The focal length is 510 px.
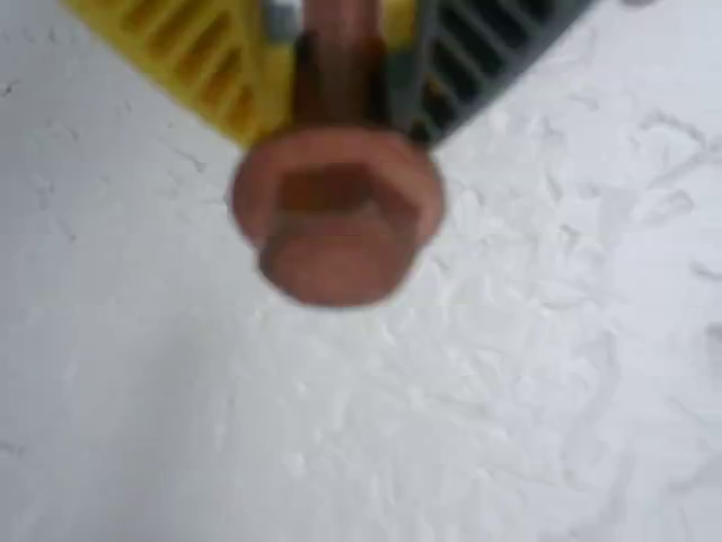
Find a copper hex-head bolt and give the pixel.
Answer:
[337,215]

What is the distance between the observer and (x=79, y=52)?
177mm
